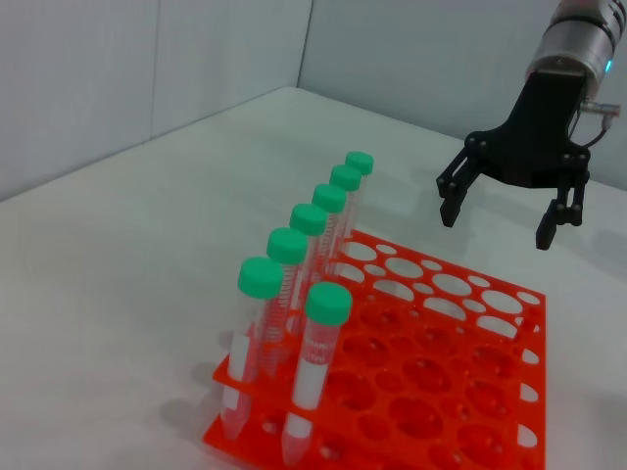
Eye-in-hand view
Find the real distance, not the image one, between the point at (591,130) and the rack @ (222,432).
They're about 72 centimeters apart.
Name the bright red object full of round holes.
A test tube rack
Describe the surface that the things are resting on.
A plain white surface
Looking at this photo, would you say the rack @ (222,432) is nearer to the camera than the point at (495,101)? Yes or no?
yes
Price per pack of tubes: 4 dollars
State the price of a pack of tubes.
4 dollars
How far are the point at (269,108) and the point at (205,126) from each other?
Just about 14 centimeters.
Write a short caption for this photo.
Robot gripper near a tube rack
